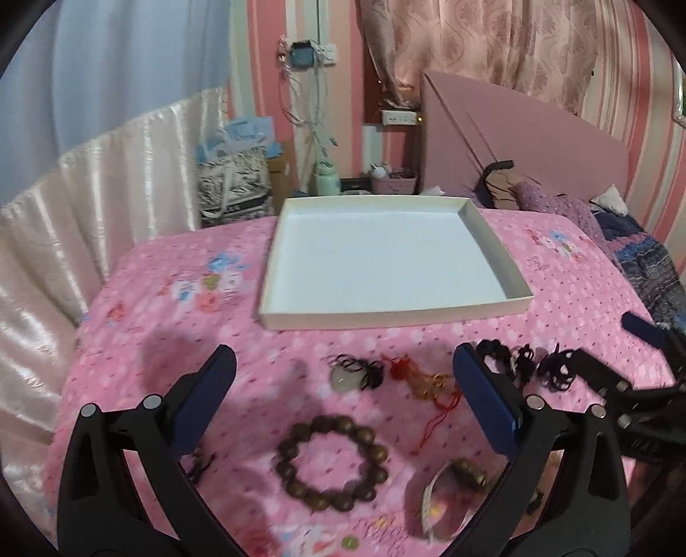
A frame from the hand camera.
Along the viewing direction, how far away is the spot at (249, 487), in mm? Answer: Roughly 160 millimetres from the viewpoint.
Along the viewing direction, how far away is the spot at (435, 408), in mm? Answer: Roughly 217 millimetres from the viewpoint.
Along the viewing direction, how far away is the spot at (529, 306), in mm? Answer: Roughly 296 millimetres from the viewpoint.
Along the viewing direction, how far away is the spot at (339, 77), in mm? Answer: Roughly 841 millimetres from the viewpoint.
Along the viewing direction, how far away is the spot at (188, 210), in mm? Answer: Roughly 533 millimetres from the viewpoint.
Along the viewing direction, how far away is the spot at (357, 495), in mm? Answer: Roughly 153 millimetres from the viewpoint.
